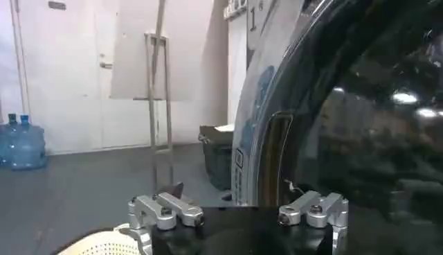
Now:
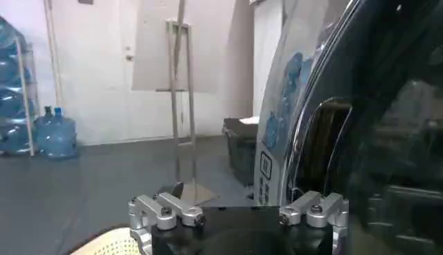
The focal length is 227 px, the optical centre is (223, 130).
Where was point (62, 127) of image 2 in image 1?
[29, 135]
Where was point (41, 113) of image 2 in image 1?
[3, 121]
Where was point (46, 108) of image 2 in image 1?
[10, 115]
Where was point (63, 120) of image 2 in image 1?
[30, 128]
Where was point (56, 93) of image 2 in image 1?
[22, 99]
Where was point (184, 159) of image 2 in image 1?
[160, 167]
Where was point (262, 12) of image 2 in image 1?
[235, 28]
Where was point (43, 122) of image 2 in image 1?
[6, 131]
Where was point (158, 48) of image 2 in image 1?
[137, 59]
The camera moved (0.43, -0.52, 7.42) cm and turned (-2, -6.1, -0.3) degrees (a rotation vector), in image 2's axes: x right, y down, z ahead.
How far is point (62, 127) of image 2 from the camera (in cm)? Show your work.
Match in image 1: (29, 135)
Lens distortion: small
Corrected for the turn = (29, 135) rotated by (2, 6.1, 0.3) degrees = (67, 126)
Shift in x = 67 − 62 = 5 px, too small to triangulate
Depth by eye ≈ 225.1 cm
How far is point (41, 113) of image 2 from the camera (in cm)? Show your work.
Match in image 1: (3, 121)
Lens distortion: small
Corrected for the turn = (3, 121) rotated by (2, 6.1, 0.3) degrees = (45, 113)
Shift in x = 45 − 41 = 4 px, too small to triangulate
Depth by eye ≈ 253.9 cm
